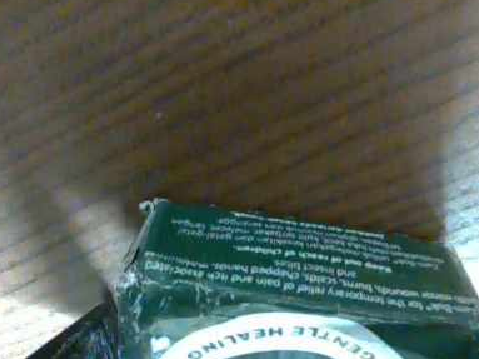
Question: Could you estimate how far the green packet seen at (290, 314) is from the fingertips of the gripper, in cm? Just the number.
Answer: 3.4

